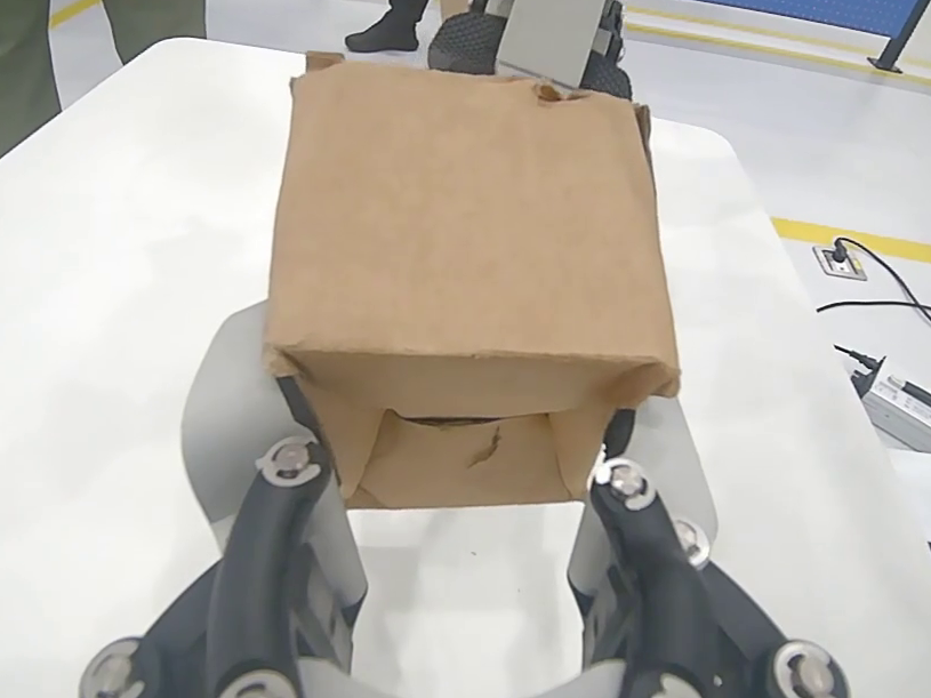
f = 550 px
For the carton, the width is 73 millimeters.
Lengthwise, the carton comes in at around 108 millimeters.
